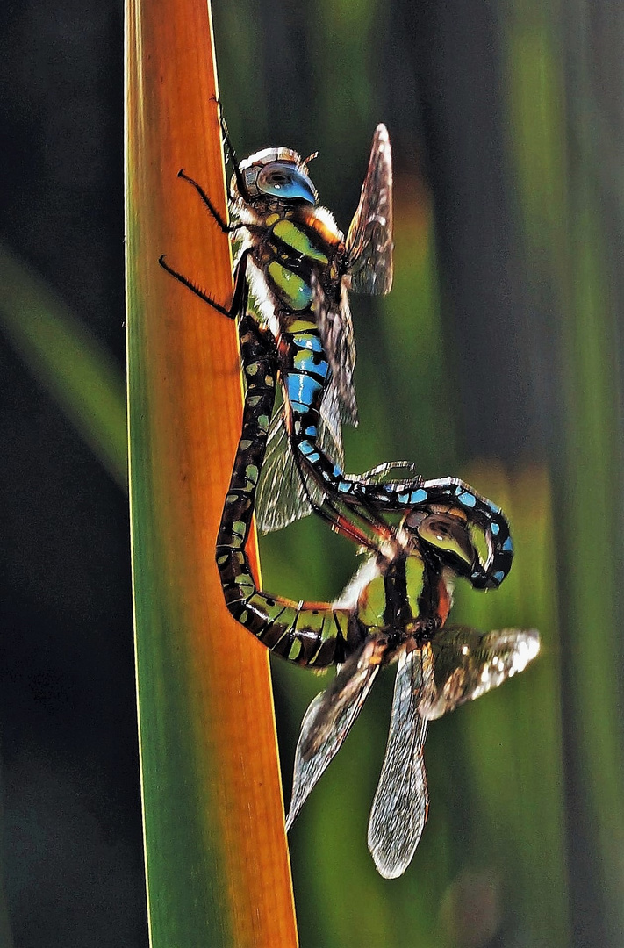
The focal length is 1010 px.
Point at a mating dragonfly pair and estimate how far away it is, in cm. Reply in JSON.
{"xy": [354, 506], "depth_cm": 12.6}
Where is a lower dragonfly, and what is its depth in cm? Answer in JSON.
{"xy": [368, 630], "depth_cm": 12.5}
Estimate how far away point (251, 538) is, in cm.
12.1
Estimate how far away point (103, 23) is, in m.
0.119
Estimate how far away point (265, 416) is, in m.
0.122
